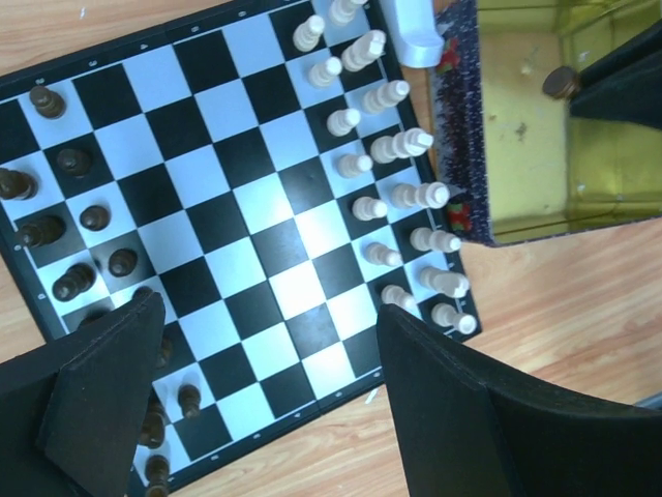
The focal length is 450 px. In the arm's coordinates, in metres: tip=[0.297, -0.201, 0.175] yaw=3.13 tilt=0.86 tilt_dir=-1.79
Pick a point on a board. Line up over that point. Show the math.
Board: at (197, 111)
Going straight down, the gripper lands at: (219, 271)
Gap right in the picture ≈ -0.016 m
Gap up in the picture ≈ 0.101 m
Picture right, in the arm's axes = (cos(yaw), sin(yaw)) = (cos(3.13), sin(3.13)) = (-1.000, 0.012)
Picture up, in the arm's axes = (-sin(yaw), cos(yaw)) = (-0.012, -1.000)
Move = gap right * picture right + gap up * picture up = -0.016 * (-1.000, 0.012) + 0.101 * (-0.012, -1.000) = (0.015, -0.101) m
Target = tip + move = (0.297, -0.201) + (0.015, -0.101) = (0.312, -0.302) m
Distance to move = sqrt(0.015^2 + (-0.101)^2) = 0.102 m
Lined up before moving (within 0.02 m)? 0.102 >= 0.02, so no
